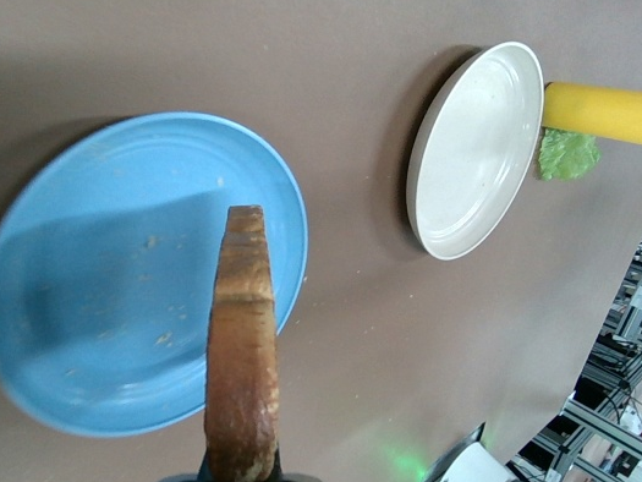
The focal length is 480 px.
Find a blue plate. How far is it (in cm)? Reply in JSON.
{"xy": [99, 307], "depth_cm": 26.1}
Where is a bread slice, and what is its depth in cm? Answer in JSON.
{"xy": [242, 379], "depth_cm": 11.0}
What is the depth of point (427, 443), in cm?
72.4
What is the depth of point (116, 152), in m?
0.231
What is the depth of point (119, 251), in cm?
25.6
